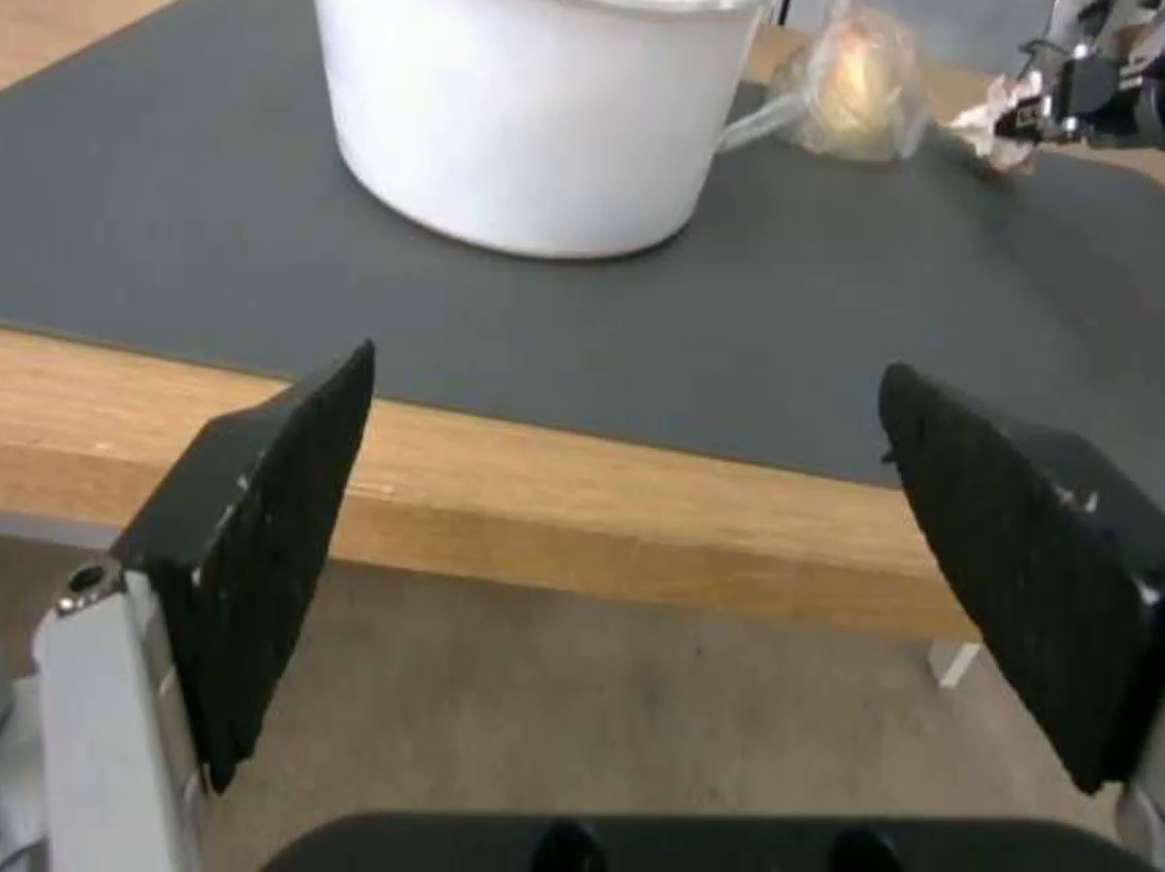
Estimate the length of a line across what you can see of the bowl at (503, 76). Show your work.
Physical size ≈ 18.5 cm
Endpoints: (325, 76), (740, 76)
Size in the image = 740 − 325 = 415 px
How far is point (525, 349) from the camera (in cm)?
25.2
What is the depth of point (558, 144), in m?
0.262
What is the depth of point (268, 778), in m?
0.881
